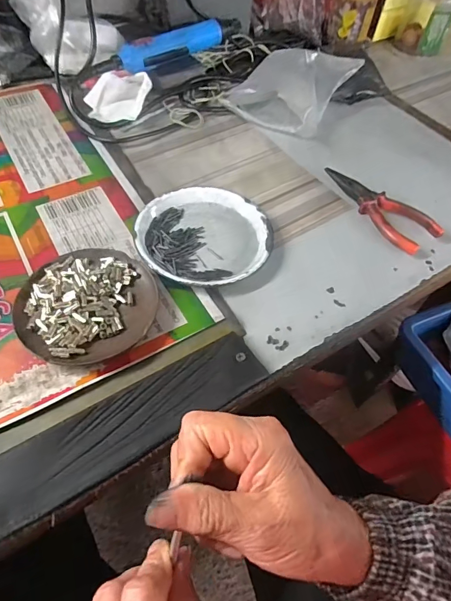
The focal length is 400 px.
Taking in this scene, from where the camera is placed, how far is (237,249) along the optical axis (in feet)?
1.344

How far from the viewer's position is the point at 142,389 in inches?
12.17

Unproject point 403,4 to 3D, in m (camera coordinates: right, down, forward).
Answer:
(0.309, -0.512, 0.691)

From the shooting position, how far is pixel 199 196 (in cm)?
44.2

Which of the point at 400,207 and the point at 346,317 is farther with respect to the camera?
the point at 400,207

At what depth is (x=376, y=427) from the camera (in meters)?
1.010

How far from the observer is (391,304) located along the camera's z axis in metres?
0.388

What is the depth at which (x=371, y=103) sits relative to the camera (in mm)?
593

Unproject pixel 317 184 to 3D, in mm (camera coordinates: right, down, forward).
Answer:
(110, -138, 480)

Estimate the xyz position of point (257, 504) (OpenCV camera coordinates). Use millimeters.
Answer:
(16, 100, 201)

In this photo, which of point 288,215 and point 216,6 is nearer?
point 288,215

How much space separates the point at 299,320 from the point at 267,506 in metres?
0.192

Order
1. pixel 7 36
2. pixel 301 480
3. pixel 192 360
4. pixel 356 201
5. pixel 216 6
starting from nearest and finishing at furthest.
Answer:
pixel 301 480, pixel 192 360, pixel 356 201, pixel 7 36, pixel 216 6

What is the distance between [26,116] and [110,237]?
24.8cm

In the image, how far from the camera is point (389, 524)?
0.230m

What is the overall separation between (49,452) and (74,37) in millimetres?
529

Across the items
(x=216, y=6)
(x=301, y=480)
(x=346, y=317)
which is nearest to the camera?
(x=301, y=480)

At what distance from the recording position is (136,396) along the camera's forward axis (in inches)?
12.05

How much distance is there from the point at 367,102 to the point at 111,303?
489 mm

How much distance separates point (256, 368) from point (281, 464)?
4.70 inches

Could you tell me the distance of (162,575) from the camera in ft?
0.646

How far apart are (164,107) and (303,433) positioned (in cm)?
48.4

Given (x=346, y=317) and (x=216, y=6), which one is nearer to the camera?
(x=346, y=317)
